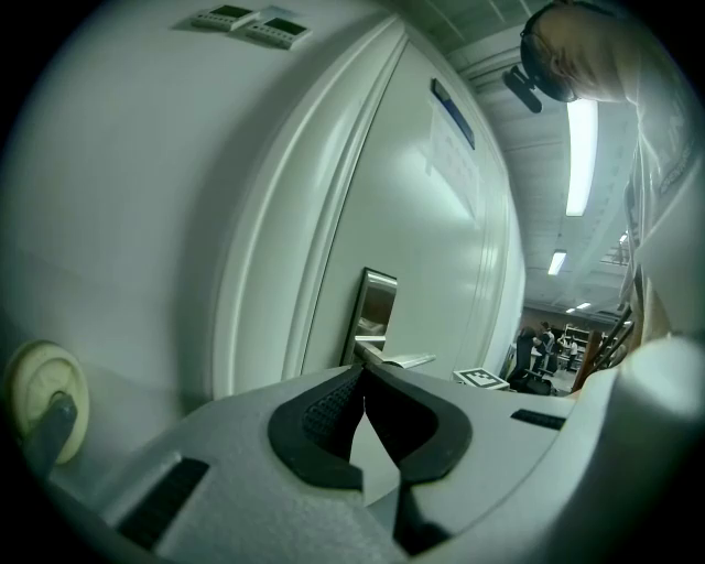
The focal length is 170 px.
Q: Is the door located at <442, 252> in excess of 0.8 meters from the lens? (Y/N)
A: N
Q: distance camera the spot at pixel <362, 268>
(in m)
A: Around 0.243 meters
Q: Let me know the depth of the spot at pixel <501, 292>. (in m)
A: Around 0.752 meters
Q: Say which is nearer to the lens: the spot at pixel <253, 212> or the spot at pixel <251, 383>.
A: The spot at pixel <253, 212>
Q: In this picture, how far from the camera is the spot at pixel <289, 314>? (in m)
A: Around 0.180 meters
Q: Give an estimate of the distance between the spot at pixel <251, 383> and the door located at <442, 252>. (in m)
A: Around 0.426 meters
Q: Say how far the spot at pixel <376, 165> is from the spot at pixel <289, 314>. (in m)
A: Around 0.253 meters
